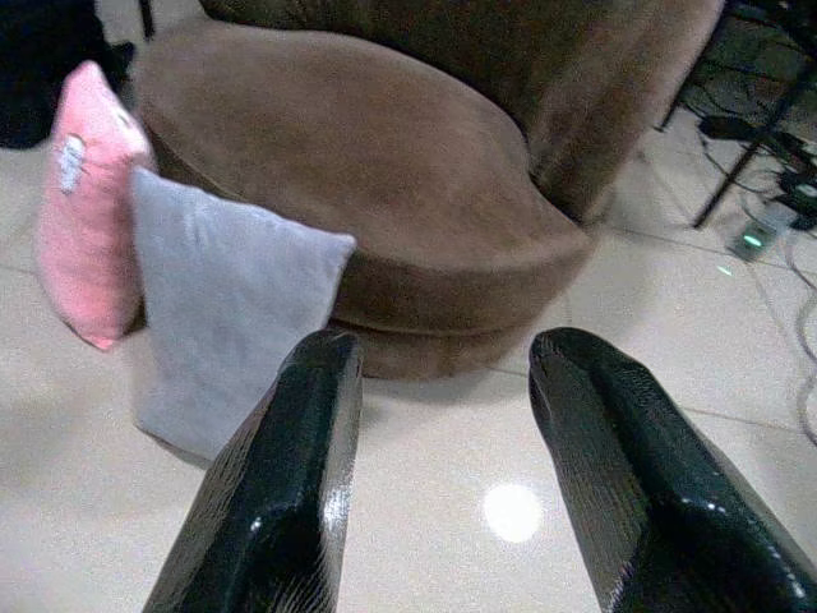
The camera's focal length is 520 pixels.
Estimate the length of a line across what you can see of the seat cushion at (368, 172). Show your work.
Actual span ≈ 79.3 cm
Opposite edges: (190, 23), (536, 313)
Span in pixels = √((536 - 190)² + (313 - 23)²) = 451 px
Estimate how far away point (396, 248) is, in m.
0.664
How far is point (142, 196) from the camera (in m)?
0.610
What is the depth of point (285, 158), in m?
0.685
